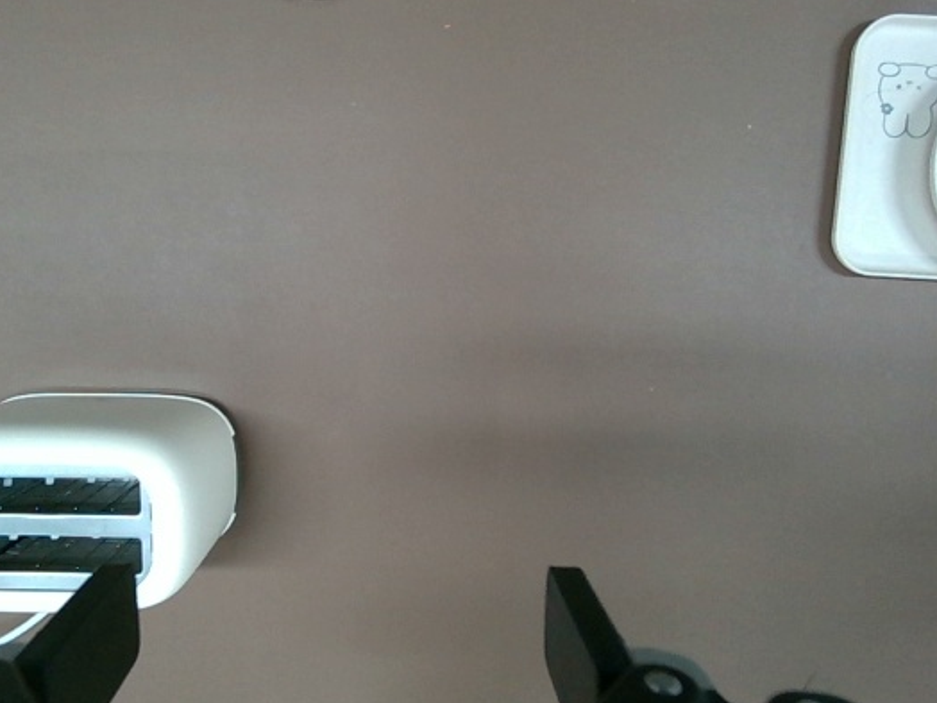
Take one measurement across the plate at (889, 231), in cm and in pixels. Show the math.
Physical size ~ 22.1 cm
Edges: (892, 16), (892, 276)
Apparent size = 276 - 16 = 260 px
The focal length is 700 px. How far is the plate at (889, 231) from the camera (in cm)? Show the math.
Distance from the camera = focal length * physical size / apparent size = 700 * 22.1 / 260 = 59.5 cm
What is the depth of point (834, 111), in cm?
60.0
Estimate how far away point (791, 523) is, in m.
0.629
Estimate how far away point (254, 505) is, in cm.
63.0
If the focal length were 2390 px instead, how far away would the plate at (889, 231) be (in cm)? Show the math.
Distance from the camera = focal length * physical size / apparent size = 2390 * 22.1 / 260 = 203.2 cm
